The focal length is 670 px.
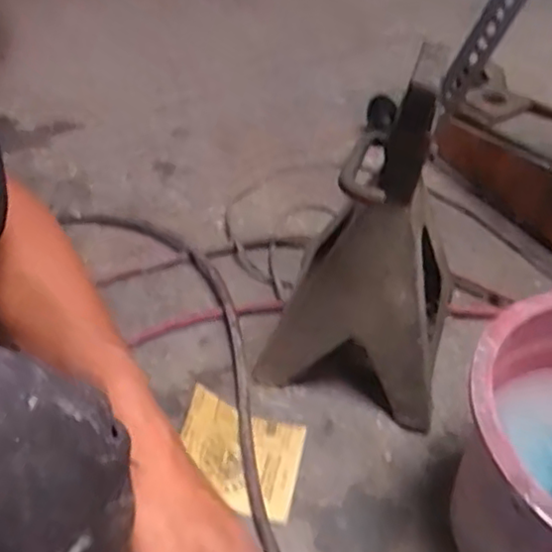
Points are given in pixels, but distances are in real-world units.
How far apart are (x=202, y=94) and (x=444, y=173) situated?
53.2cm

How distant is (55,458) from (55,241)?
0.630 ft

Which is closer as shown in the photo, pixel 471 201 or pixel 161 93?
pixel 471 201

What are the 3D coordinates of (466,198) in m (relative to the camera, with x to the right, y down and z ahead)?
(0.321, -0.130, 1.116)

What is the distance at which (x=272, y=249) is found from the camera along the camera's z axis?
0.974m

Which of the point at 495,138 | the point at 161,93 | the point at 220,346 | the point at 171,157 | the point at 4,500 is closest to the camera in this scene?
the point at 4,500

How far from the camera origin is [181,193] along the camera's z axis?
1.053m

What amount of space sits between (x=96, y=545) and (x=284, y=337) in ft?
1.716

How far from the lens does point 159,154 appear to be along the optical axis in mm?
1202

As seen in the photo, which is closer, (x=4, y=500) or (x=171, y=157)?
(x=4, y=500)

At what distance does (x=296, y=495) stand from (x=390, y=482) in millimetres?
105

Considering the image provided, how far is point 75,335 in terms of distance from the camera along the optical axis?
41.0 centimetres

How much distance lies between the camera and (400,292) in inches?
28.35

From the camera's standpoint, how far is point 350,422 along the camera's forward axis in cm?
77.5

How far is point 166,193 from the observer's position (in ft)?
3.475

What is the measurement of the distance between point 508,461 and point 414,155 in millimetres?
336

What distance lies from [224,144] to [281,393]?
1.793 feet

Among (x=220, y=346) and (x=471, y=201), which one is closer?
(x=220, y=346)

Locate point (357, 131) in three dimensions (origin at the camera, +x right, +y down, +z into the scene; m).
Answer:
(0.154, -0.274, 1.265)

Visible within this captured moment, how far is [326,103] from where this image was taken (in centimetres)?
128.1

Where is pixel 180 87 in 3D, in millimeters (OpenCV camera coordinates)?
(-197, -391, 1401)

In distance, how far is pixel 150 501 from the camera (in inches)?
13.81

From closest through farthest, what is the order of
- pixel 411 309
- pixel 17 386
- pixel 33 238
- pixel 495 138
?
pixel 17 386
pixel 33 238
pixel 411 309
pixel 495 138
